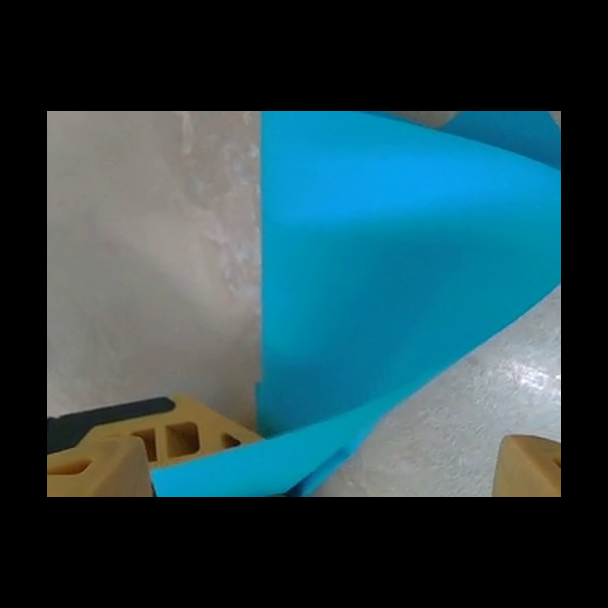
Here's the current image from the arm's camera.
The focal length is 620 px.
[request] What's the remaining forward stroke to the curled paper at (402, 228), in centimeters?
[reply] About 4.8 centimeters
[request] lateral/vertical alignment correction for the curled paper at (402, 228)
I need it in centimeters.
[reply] 1.6 centimeters right, then 1.7 centimeters up
